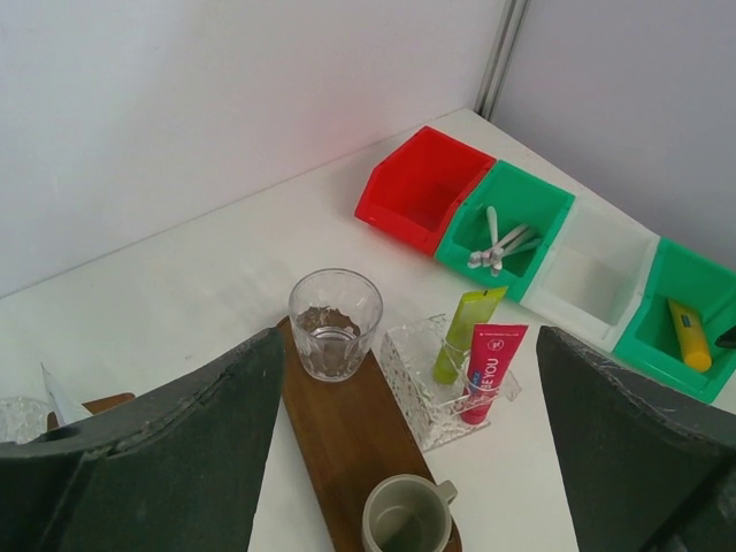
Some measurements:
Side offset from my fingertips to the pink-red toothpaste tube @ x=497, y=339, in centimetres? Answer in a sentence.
The left/right gap between the gripper fingers and the pink-red toothpaste tube @ x=497, y=339 measures 7.1 centimetres right.
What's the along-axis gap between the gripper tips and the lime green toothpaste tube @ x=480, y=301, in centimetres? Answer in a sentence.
In the pointing direction, the distance still to close between the jaws and the lime green toothpaste tube @ x=480, y=301 is 18.0 centimetres.
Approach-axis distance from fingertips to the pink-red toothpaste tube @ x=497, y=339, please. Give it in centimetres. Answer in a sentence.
Along the gripper's pointing direction, the pink-red toothpaste tube @ x=497, y=339 lies ahead of the fingertips by 14.6 centimetres.
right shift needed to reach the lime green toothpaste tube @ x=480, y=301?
yep
